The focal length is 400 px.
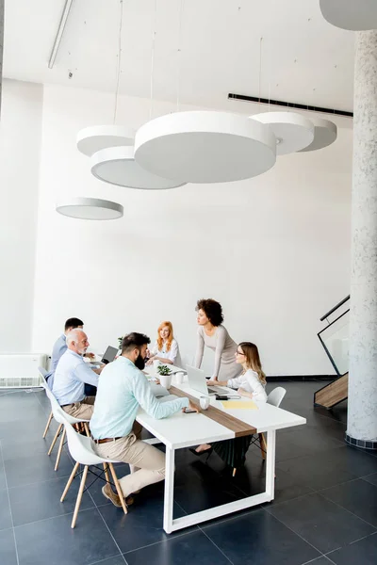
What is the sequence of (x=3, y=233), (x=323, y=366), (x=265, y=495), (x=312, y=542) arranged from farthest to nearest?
(x=323, y=366), (x=3, y=233), (x=265, y=495), (x=312, y=542)

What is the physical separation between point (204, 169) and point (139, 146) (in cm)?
59

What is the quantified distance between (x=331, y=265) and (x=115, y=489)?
660 centimetres

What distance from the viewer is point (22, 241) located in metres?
6.73

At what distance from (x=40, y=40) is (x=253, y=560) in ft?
21.2

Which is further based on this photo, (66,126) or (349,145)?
(349,145)

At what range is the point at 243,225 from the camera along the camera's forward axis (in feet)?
25.7

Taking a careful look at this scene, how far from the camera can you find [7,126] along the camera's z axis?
6645 mm

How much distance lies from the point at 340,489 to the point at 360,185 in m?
3.31

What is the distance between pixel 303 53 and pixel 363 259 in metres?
3.29

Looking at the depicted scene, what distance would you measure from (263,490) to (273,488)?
0.21 meters

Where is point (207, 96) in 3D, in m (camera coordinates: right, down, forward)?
(0.35, -3.37, 7.17)

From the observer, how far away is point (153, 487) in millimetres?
3432

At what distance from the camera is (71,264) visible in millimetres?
6938

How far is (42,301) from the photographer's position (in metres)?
6.80

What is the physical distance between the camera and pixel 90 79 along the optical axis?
261 inches

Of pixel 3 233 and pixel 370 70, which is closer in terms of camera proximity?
pixel 370 70

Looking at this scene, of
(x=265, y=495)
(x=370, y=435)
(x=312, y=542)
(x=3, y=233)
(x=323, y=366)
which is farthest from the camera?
(x=323, y=366)

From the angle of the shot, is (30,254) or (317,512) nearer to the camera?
(317,512)

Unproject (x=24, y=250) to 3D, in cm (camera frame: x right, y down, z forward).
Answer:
(-278, -54, 675)

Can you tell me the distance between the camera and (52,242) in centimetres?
687

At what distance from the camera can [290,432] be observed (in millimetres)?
4996

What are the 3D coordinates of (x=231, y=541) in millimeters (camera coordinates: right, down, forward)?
(291, 1765, 2695)
